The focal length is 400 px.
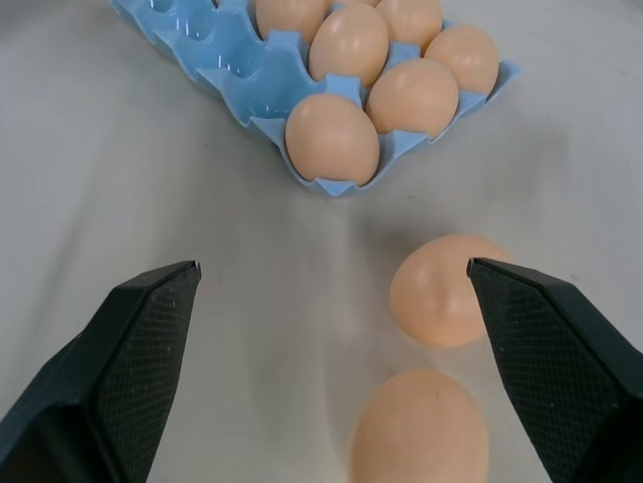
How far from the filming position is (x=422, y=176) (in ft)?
0.73

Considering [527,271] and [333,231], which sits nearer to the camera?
[527,271]

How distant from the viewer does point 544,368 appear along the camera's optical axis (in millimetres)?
71

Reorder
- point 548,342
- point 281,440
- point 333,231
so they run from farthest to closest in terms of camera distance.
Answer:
point 333,231 > point 281,440 > point 548,342

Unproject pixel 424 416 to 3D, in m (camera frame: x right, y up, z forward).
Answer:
(0.032, -0.052, 0.117)

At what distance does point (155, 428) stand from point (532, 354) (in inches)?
2.84

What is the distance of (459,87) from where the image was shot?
0.715 feet

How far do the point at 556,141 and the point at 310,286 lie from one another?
180mm

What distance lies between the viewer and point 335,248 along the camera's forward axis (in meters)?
0.20

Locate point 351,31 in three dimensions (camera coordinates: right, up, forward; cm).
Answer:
(1.9, 11.6, 22.0)

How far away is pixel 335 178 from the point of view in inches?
7.53

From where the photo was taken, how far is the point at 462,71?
0.713ft

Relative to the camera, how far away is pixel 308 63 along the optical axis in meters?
0.23

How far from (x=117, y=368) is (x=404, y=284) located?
11.4 cm

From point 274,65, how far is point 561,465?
22.2cm

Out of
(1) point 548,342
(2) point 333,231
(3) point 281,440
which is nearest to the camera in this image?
(1) point 548,342

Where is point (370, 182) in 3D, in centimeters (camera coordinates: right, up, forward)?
(2.7, 2.9, 19.9)

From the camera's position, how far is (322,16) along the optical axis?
0.793 ft

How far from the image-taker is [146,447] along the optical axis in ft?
0.23

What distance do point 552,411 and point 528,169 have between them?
0.19 metres

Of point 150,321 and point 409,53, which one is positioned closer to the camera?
point 150,321

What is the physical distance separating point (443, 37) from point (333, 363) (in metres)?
0.19
